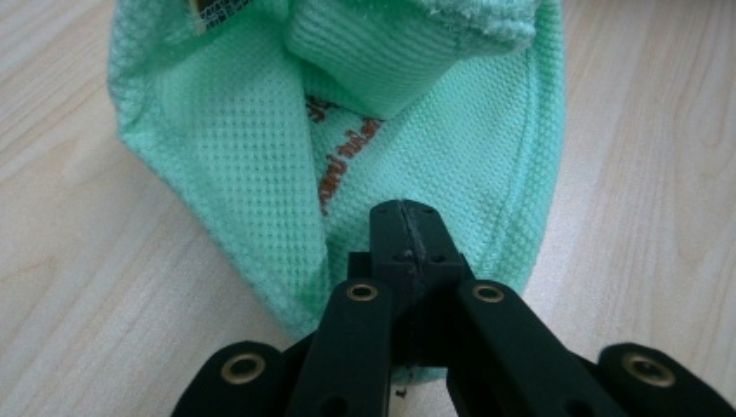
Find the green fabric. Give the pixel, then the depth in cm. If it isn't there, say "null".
<261, 174>, 9.1cm

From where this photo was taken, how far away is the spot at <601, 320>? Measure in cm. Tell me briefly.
Maybe 11.5cm.

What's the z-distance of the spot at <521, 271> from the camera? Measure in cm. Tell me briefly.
9.9cm, roughly.

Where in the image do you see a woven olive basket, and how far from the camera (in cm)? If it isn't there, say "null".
null

